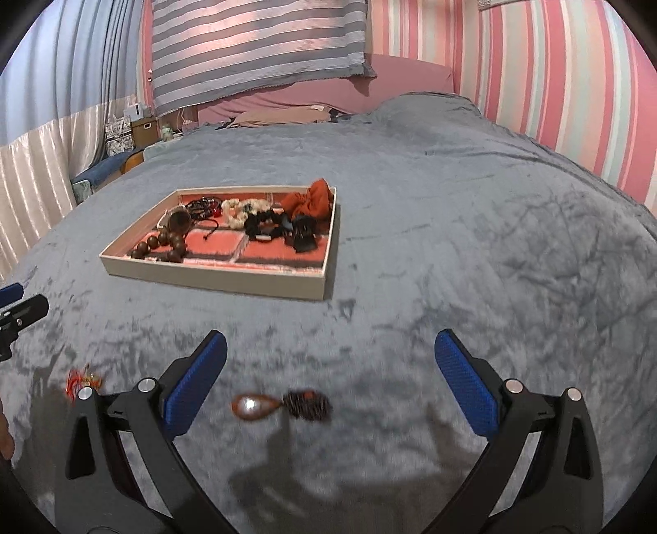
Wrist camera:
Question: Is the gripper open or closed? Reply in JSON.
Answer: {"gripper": "open"}

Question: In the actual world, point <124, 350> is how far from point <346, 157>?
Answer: 0.713 meters

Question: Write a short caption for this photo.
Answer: An open gripper reaches over a grey bed where a box of hair accessories and jewelry sits.

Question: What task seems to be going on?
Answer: The gripper seems to be tidying small accessories on a bed, perhaps into a box.

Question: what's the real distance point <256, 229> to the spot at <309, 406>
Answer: 0.258 meters

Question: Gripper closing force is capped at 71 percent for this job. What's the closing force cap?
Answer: The closing force is capped at 71 percent.

